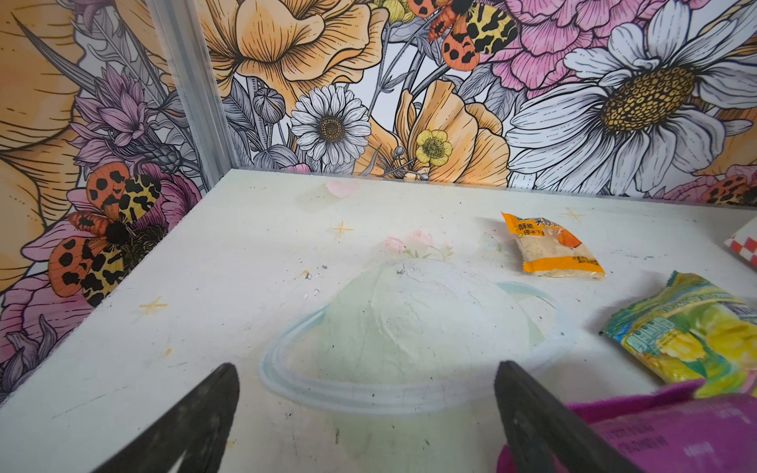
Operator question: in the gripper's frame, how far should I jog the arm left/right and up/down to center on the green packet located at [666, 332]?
It's 23.7 cm right and 7.6 cm down.
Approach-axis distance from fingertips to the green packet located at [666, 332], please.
The green packet located at [666, 332]: 8.9 cm.
